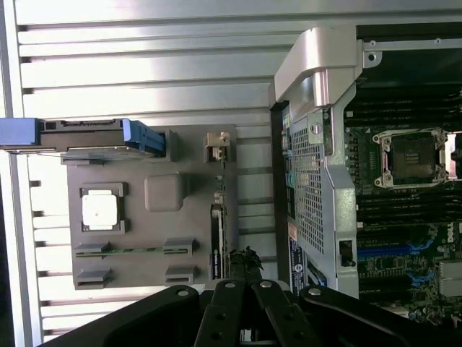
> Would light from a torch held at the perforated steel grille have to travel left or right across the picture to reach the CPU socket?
Right
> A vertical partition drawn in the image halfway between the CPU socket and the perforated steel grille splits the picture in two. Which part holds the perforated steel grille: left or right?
Left
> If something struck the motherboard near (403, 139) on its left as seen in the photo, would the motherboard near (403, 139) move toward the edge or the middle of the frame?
The edge
